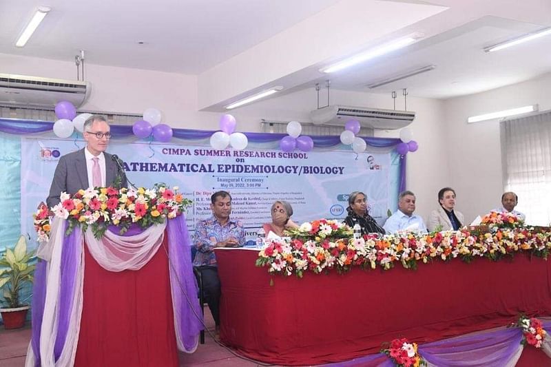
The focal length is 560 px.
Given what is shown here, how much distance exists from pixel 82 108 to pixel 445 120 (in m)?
6.33

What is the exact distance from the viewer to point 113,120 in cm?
733

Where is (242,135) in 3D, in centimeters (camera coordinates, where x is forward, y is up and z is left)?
(741, 64, 43)

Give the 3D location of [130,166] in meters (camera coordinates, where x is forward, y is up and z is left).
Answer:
(6.93, 0.21, 1.80)

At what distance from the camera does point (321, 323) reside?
4293 mm

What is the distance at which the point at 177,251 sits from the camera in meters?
3.95

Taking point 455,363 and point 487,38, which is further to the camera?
point 487,38

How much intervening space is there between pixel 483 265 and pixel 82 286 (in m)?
3.70

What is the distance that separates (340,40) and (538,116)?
4.53 m

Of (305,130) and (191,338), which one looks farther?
(305,130)

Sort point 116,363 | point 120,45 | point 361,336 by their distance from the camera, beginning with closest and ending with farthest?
point 116,363
point 361,336
point 120,45

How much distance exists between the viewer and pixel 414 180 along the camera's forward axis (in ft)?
32.0

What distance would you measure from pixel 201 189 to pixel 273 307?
3.46m

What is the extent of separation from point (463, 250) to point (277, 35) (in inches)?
125

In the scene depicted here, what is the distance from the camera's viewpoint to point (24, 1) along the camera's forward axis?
5199mm

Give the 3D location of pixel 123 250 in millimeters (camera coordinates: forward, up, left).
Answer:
(3691, -446, 1004)

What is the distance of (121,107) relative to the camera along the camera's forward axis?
7.39m

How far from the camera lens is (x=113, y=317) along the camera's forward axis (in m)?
3.68

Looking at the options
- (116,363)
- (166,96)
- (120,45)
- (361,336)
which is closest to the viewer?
(116,363)

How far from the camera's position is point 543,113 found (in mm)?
8453

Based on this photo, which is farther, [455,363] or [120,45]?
[120,45]

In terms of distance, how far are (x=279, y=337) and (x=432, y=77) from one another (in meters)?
5.57

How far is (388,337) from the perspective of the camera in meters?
4.64
